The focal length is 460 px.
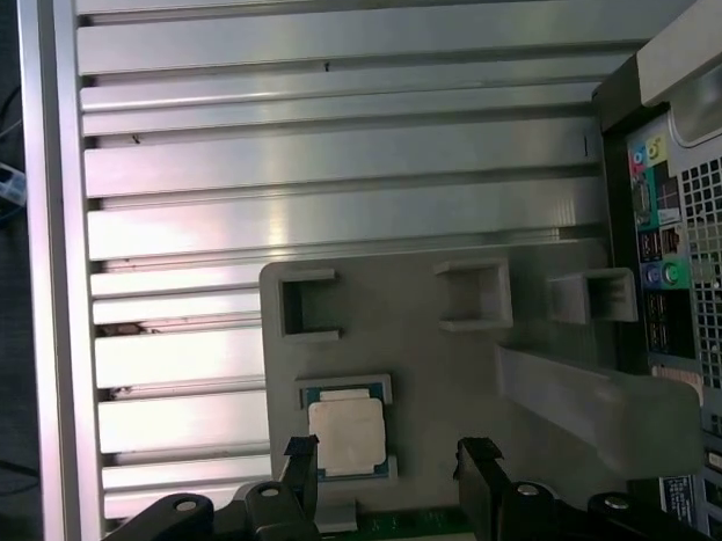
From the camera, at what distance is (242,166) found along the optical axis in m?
0.29

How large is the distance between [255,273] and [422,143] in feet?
0.44

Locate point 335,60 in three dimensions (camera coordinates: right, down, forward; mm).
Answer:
(-16, -135, 296)

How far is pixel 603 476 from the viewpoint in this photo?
0.28 m

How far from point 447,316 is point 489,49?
0.576 feet

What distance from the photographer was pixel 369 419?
0.26 meters

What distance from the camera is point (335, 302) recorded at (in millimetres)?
280

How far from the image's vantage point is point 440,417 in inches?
10.93

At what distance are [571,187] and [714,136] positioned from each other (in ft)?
0.28

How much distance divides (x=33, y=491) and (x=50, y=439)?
3.475ft

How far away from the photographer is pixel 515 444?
0.28 meters

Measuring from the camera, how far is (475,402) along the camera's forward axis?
27.9 centimetres

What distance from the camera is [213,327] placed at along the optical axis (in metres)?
0.29

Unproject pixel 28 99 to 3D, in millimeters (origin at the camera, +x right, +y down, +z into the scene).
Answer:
(-211, -109, 290)

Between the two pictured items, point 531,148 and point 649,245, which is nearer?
point 649,245

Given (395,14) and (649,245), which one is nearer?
(649,245)
